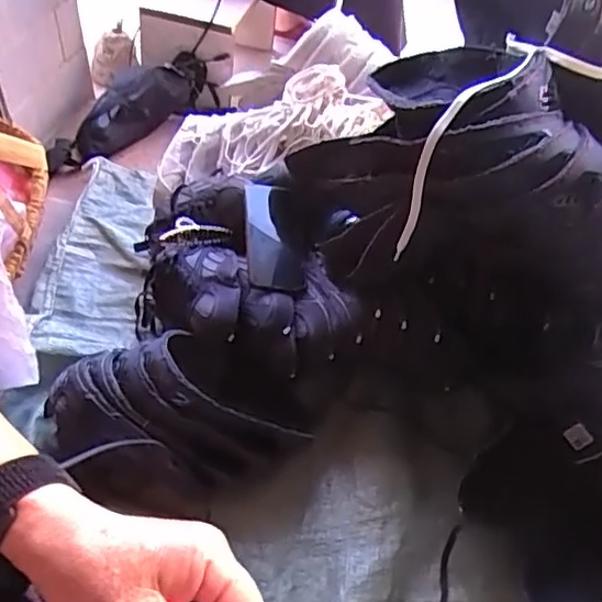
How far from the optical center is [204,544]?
12.08 inches

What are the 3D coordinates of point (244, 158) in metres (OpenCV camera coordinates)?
(-0.099, -0.249, 1.079)

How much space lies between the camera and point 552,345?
79.4cm

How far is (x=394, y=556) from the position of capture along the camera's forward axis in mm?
761

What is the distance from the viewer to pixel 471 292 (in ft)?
2.708

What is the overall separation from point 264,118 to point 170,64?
1.084ft

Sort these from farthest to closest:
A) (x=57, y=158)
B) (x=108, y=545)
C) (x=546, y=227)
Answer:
1. (x=57, y=158)
2. (x=546, y=227)
3. (x=108, y=545)

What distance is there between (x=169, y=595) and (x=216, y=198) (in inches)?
27.44

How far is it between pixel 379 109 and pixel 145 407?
0.689m

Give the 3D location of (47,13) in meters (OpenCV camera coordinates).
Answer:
(-0.458, -0.519, 1.114)

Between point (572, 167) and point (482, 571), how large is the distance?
48.8cm

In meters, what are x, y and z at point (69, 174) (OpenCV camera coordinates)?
(-0.447, -0.245, 1.192)

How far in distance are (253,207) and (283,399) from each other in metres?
0.302

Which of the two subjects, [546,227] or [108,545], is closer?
[108,545]

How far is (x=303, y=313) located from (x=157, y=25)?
31.90 inches

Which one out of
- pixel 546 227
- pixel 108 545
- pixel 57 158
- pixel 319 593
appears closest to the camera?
pixel 108 545

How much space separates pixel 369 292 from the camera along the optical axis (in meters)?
0.805

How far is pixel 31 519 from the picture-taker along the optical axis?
0.972 feet

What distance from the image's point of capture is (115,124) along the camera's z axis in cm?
124.7

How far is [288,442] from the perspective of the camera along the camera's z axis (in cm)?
78.6

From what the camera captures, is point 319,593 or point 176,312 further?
point 176,312

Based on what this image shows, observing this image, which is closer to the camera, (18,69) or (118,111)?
(18,69)

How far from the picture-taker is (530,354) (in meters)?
0.808
